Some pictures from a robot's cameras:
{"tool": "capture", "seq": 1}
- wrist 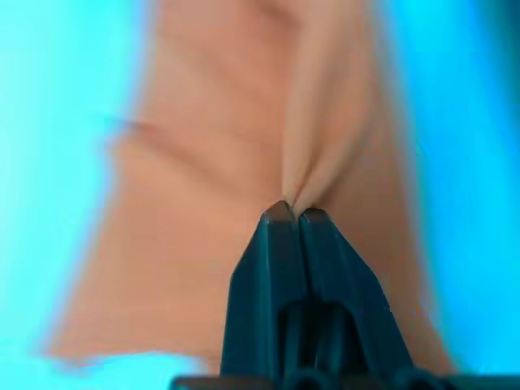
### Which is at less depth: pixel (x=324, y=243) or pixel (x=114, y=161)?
pixel (x=324, y=243)

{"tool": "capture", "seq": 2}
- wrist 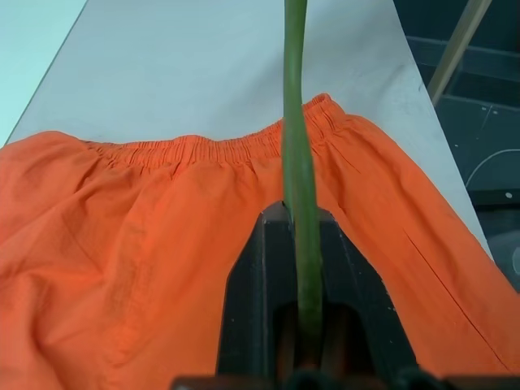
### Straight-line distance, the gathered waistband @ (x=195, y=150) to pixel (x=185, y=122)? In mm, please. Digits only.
60

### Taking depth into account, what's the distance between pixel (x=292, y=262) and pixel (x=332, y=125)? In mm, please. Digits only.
206

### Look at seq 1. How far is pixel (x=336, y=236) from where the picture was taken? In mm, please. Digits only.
74

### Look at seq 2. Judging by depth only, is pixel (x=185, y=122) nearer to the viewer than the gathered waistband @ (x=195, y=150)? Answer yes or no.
no

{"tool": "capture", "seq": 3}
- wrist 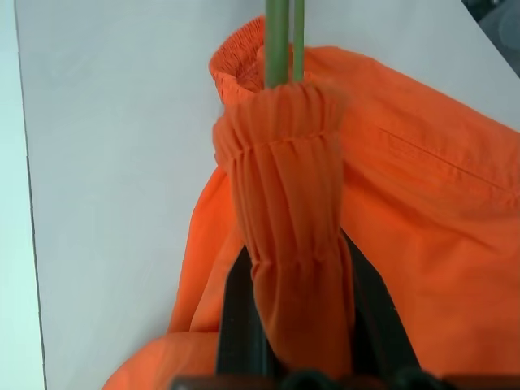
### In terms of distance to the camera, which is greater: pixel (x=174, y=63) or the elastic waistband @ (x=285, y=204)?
pixel (x=174, y=63)

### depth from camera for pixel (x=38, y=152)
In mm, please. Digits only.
288

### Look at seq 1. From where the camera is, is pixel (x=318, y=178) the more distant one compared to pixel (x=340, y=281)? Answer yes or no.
yes

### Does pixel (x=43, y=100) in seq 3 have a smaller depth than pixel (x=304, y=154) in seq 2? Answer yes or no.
no

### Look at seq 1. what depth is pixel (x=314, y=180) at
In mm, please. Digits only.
93

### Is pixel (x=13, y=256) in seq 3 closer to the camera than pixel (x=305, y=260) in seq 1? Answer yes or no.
no

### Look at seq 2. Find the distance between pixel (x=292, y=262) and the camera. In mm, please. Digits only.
65

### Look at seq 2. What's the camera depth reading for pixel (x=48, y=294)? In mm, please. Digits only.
189

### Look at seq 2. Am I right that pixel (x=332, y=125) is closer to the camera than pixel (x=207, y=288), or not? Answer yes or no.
no

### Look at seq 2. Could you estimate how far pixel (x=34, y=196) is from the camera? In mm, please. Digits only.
210

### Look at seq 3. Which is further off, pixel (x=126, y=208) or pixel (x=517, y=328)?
pixel (x=126, y=208)

